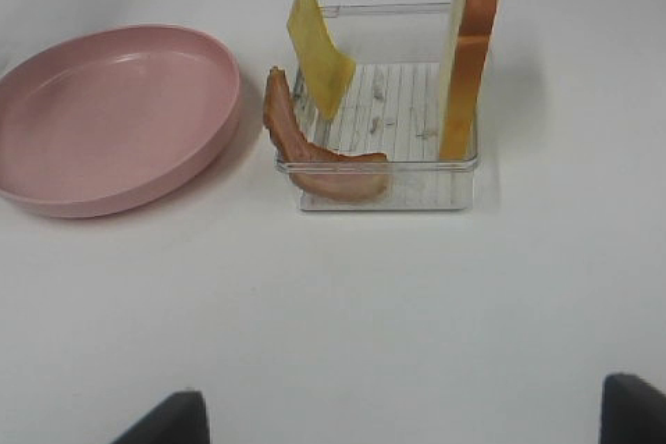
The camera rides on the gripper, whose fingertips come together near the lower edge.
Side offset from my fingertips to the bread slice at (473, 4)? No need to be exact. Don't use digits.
right by five centimetres
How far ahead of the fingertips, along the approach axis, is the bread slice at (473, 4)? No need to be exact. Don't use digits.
thirty-four centimetres
